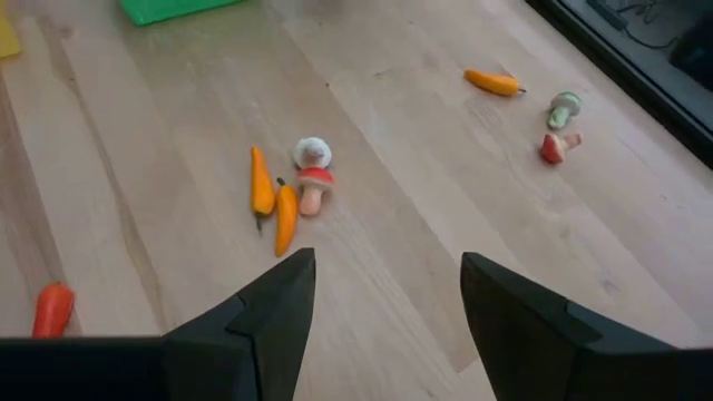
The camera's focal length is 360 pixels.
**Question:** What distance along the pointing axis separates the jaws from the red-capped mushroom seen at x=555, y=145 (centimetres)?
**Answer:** 22.0

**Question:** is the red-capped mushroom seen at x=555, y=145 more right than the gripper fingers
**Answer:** yes

